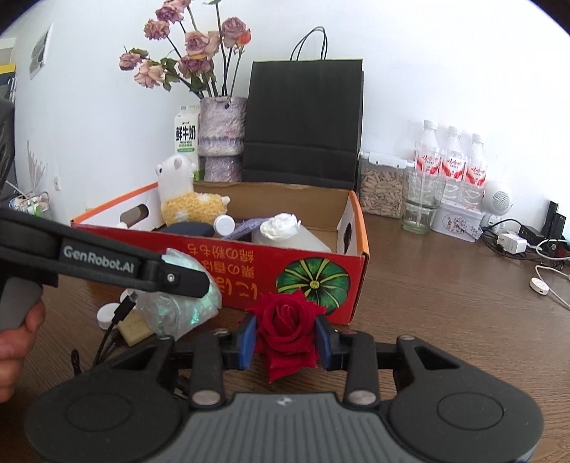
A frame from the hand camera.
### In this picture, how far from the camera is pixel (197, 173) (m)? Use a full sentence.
The distance between the lens and pixel (197, 173) is 0.657 metres.

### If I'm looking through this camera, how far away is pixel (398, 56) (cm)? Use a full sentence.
From the lens, pixel (398, 56) is about 44.4 centimetres away.

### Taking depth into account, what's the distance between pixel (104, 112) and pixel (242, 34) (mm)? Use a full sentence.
The 3D distance between pixel (104, 112) and pixel (242, 34) comes to 801 millimetres.

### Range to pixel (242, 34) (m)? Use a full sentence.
Measured from the camera, pixel (242, 34) is 0.359 metres away.

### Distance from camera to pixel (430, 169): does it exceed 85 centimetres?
no

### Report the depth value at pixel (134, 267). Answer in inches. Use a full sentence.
The estimated depth of pixel (134, 267) from the camera is 4.1 inches.

